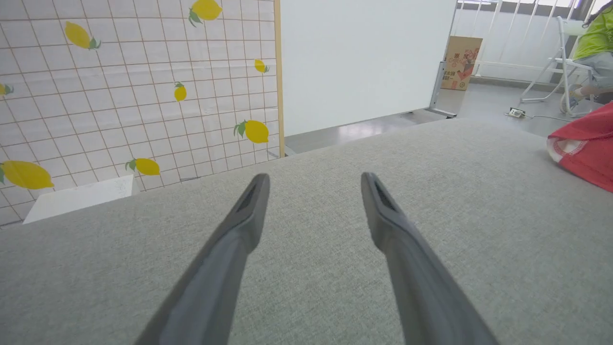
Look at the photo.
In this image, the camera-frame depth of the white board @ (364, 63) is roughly 111 cm.
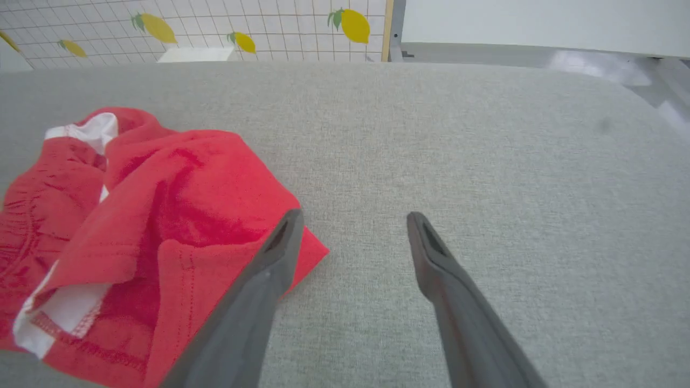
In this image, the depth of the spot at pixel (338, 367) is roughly 15 cm.
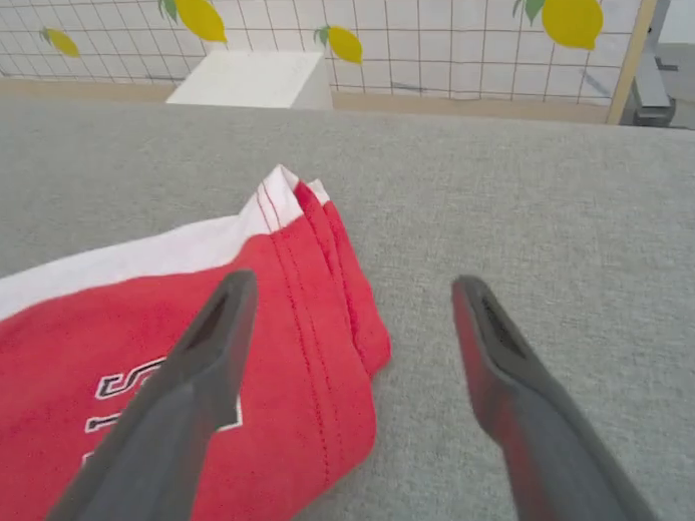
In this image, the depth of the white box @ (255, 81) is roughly 78 cm.
